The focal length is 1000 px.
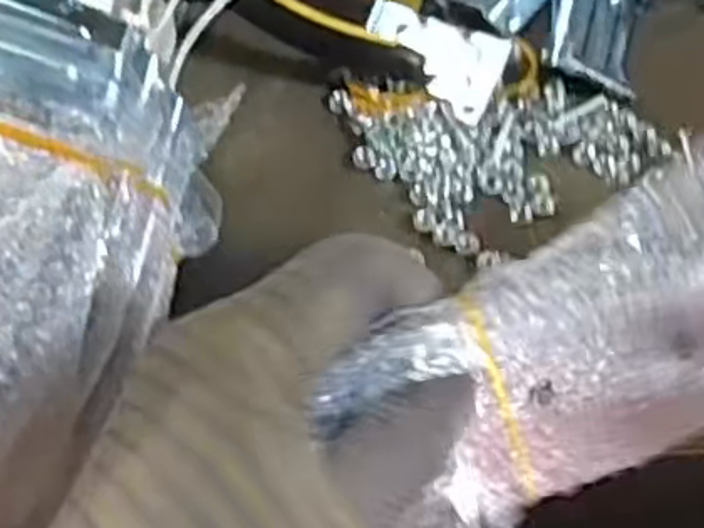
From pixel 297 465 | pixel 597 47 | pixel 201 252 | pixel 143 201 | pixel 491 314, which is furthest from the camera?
pixel 597 47

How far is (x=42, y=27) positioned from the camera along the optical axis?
0.285 meters

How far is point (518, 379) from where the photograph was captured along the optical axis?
266 millimetres

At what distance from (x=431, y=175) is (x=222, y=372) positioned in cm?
18.4

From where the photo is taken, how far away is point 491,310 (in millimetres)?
261

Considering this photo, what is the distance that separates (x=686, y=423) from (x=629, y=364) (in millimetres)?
26

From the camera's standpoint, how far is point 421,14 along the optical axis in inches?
16.28

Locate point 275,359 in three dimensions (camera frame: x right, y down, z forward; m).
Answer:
(-0.018, 0.023, 0.237)

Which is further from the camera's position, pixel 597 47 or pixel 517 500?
pixel 597 47

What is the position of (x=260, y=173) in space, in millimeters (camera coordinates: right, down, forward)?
(-36, -36, 404)

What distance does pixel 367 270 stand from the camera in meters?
0.256

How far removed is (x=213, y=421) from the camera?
231 millimetres

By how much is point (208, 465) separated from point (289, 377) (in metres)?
0.028

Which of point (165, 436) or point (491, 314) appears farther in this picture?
point (491, 314)

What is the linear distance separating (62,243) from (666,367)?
0.171 metres

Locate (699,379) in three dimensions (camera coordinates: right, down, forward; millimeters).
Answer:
(96, 32, 273)

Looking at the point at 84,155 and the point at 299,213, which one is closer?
the point at 84,155

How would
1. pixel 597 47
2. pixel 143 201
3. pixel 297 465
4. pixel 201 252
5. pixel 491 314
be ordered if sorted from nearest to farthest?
pixel 297 465 < pixel 491 314 < pixel 143 201 < pixel 201 252 < pixel 597 47

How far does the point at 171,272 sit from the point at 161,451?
0.470 feet

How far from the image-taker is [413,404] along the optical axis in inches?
9.68

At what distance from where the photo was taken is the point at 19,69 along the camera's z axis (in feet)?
0.940

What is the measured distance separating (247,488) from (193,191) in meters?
0.168

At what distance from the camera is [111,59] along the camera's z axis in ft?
0.931
